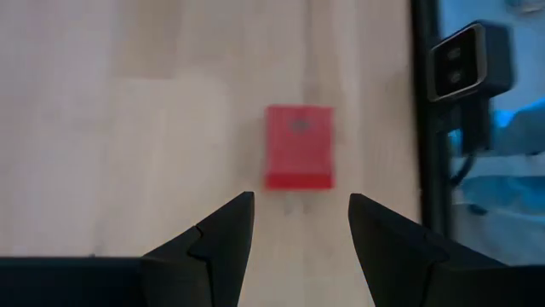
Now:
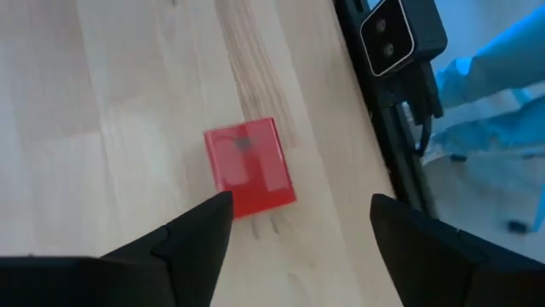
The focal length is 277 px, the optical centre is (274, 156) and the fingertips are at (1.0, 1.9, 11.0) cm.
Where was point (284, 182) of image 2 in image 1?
[326, 169]
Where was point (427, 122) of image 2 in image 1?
[474, 153]
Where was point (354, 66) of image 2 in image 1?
[415, 85]
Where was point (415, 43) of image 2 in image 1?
[485, 76]
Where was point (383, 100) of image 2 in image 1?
[433, 124]
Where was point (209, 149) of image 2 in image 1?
[267, 124]
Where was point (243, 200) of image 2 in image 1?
[286, 175]
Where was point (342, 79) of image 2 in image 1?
[400, 95]
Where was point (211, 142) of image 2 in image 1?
[271, 118]
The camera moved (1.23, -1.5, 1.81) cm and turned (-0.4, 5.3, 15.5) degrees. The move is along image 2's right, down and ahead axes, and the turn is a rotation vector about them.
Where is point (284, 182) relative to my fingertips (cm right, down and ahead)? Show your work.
In image 1: (326, 169)
Lens distortion: small
Without the rotation = (326, 169) rotated by (0.4, -5.3, -15.5) degrees = (301, 156)
Shift in y = 156 - 182 = -26 px
Pixels from centre = 156 - 156 = 0 px
Depth = (focal length · move down - pixels from centre · move ahead) / shift = (277 · (-1.5) - 0 · 1.81) / (-26) = (-415.5 - 0) / (-26) = -415.5 / (-26) = 16.0 cm
Right of the camera = (x - centre x) · depth / focal length = (284 - 274) · 16.0 / 277 = 0.6 cm
Down from the camera = (y - centre y) · depth / focal length = (182 - 156) · 16.0 / 277 = 1.5 cm
From the fingertips = (right, down, depth) - fingertips = (0.6, 1.5, 16.0) - (1.0, 1.9, 11.0) = (-0.4, -0.4, 5.0) cm
Between the fingers? no
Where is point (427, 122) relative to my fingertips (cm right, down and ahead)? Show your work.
In image 1: (474, 153)
Lens distortion: small
Without the rotation = (474, 153) rotated by (0.4, -5.3, -15.5) degrees = (430, 104)
Shift in y = 104 - 122 = -18 px
Pixels from centre = 104 - 156 = -52 px
Depth = (focal length · move down - pixels from centre · move ahead) / shift = (277 · (-1.5) - (-52) · 1.81) / (-18) = (-415.5 - (-94.12)) / (-18) = -321.38 / (-18) = 17.9 cm
Right of the camera = (x - centre x) · depth / focal length = (427 - 274) · 17.9 / 277 = 9.9 cm
Down from the camera = (y - centre y) · depth / focal length = (122 - 156) · 17.9 / 277 = -2.2 cm
From the fingertips = (right, down, depth) - fingertips = (9.9, -2.2, 17.9) - (1.0, 1.9, 11.0) = (8.9, -4.1, 6.9) cm
Between the fingers? no
